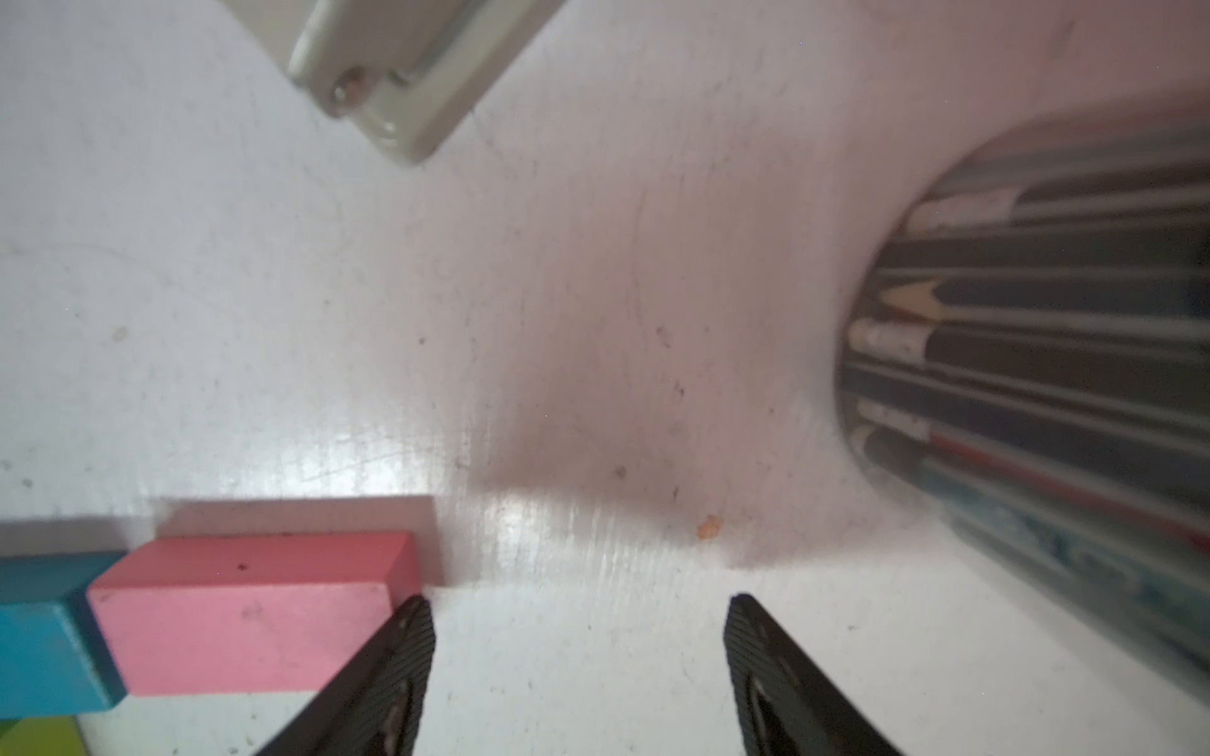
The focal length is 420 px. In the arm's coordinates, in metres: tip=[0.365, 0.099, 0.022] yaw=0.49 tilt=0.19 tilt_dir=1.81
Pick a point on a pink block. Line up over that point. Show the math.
Pink block: pixel (247, 615)
Spot straight below the gripper: (587, 580)
Error right in the image ≈ -0.070 m
Error up in the image ≈ 0.008 m (as if seen from straight overhead; perspective puts the point's pixel below the landing spot)
Image right, in the arm's axes = (cos(yaw), sin(yaw)) = (cos(0.49), sin(0.49)) = (0.882, 0.471)
Image up, in the arm's axes = (-sin(yaw), cos(yaw)) = (-0.471, 0.882)
Move = error right · image right + error up · image up = -0.070 · (0.882, 0.471) + 0.008 · (-0.471, 0.882) = (-0.066, -0.026) m
Target = tip + move = (0.365, 0.099) + (-0.066, -0.026) = (0.299, 0.073) m
Distance to move = √((-0.066)² + (-0.026)²) = 0.071 m
Lined up already (within 0.02 m)? 0.071 ≥ 0.02, so no
